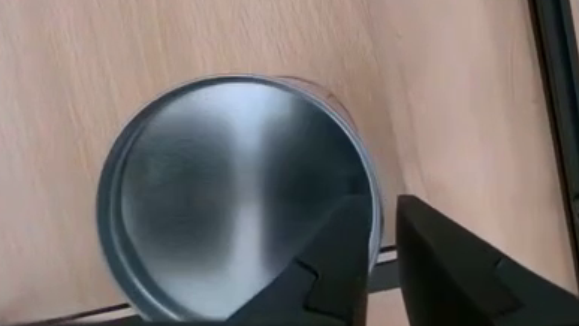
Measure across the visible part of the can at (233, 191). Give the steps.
Actual size ≈ 6.4 cm
Opposite edges: (101, 237), (363, 146)
Size in pixels = √((363 - 101)² + (237 - 146)²) = 277 px
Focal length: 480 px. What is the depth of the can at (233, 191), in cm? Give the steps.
Depth = focal length · actual size / size in pixels = 480 · 6.4 / 277 = 11.1 cm
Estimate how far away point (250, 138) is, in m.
0.109
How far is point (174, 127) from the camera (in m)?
0.108
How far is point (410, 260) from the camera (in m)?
0.091
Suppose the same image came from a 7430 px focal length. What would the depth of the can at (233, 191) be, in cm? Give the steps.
Depth = focal length · actual size / size in pixels = 7430 · 6.4 / 277 = 171.7 cm
